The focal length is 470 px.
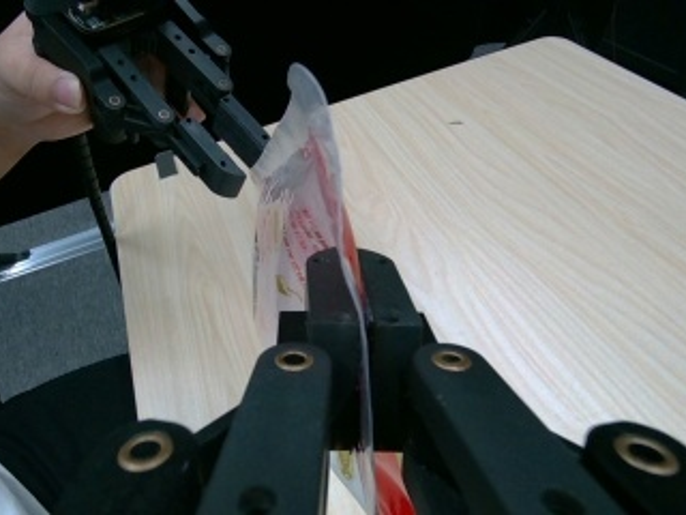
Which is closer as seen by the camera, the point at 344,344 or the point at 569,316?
the point at 344,344

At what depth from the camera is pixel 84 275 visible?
1223 mm

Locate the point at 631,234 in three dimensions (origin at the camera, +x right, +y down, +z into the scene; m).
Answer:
(0.234, -0.018, 0.397)

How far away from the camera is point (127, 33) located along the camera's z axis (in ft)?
0.72

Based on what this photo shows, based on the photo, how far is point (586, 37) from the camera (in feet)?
4.52

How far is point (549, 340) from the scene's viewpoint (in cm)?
34.0

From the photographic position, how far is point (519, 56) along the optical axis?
598 millimetres

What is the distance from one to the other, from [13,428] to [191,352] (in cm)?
18.7

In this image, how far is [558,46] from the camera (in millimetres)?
608

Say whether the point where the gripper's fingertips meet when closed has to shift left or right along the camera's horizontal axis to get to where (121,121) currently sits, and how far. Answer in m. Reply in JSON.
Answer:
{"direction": "left", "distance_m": 0.107}

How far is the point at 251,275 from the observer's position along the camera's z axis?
1.309ft

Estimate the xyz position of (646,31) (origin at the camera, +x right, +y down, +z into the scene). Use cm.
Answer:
(81.7, -61.3, 132.2)

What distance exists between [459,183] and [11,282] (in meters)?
1.30

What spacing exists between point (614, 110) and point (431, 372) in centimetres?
54.2

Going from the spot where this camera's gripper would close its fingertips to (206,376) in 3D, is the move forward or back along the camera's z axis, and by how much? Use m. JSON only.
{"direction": "forward", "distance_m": 0.226}

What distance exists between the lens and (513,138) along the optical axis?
19.35 inches

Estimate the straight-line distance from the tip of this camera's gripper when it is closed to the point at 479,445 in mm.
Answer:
61

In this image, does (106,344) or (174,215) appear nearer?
(174,215)

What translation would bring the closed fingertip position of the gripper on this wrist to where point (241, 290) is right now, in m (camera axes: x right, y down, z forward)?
(-0.086, 0.022, 0.277)

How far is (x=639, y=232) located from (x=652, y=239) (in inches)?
0.40

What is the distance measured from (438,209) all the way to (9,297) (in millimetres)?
1260

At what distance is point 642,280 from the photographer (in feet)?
1.21

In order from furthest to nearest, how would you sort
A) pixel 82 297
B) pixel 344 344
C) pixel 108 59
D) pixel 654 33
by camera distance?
pixel 654 33
pixel 82 297
pixel 108 59
pixel 344 344

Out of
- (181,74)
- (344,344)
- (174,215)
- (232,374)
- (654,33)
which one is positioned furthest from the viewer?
(654,33)

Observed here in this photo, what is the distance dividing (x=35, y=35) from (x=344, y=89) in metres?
1.18

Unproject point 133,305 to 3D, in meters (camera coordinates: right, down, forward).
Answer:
(-0.180, 0.042, 0.387)

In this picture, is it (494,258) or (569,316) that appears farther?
(494,258)
